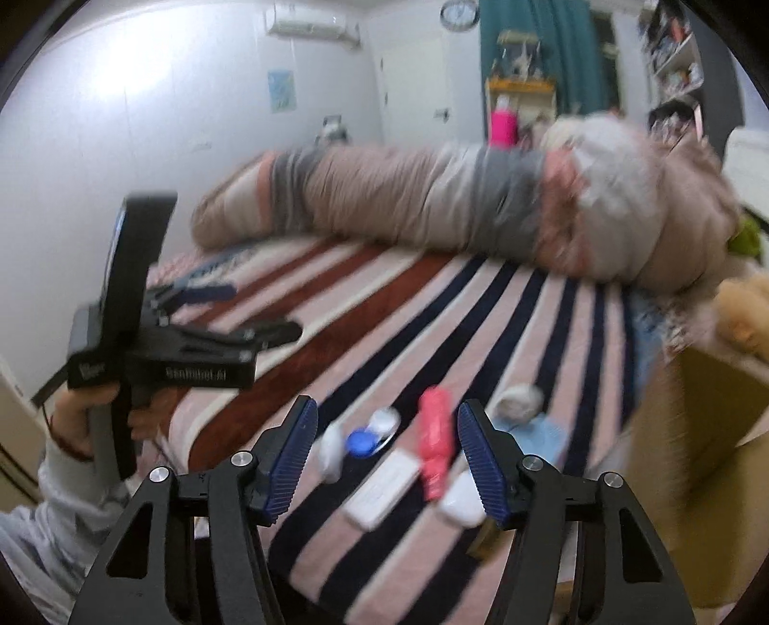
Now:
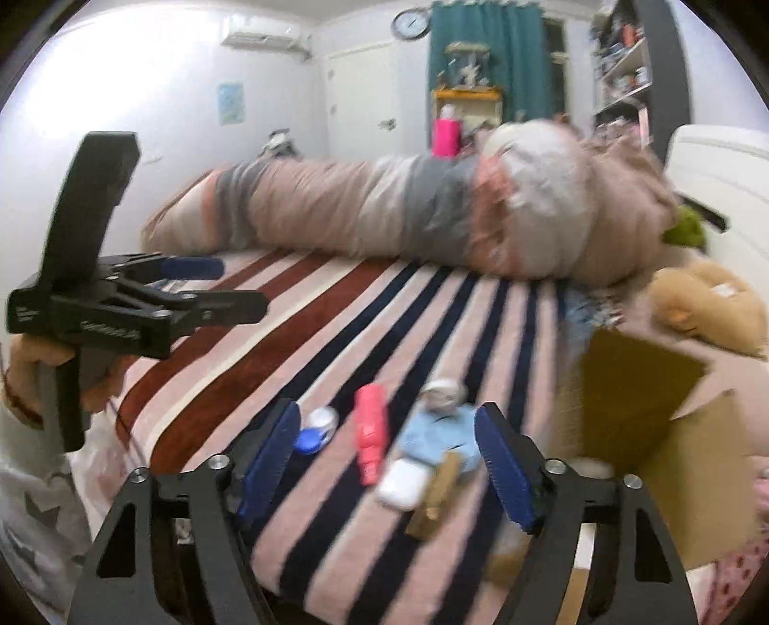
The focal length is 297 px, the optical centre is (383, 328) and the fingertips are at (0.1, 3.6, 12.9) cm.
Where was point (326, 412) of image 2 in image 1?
[388, 414]
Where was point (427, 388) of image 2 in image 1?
[501, 395]
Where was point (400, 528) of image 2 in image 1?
[459, 546]
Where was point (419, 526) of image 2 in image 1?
[481, 545]
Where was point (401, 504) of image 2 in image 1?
[462, 519]
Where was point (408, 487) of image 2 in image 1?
[471, 501]
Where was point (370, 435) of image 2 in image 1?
[435, 444]
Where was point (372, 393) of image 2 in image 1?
[438, 397]
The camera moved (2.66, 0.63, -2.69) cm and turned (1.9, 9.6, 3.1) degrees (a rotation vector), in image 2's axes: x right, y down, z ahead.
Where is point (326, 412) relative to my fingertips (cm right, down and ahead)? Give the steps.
Match in image 1: (388, 414)
Lens distortion: too large to triangulate
Depth: about 32.8 cm
Right of the camera: about -6.6 cm
Down from the camera: about 9.7 cm
Offset = (right, down, depth) - fingertips = (-6.6, 9.7, 32.8) - (0.1, 3.6, 12.9) = (-6.7, 6.1, 19.9) cm
Between the fingers? no
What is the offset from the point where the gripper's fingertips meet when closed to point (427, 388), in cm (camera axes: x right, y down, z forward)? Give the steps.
Match in image 1: (501, 395)
Lens distortion: too large to triangulate
Depth: about 29.4 cm
Right of the camera: about 4.5 cm
Down from the camera: about 6.1 cm
Offset = (right, down, depth) - fingertips = (4.5, 6.1, 29.4) - (0.1, 3.6, 12.9) = (4.4, 2.5, 16.5) cm
Between the fingers? no
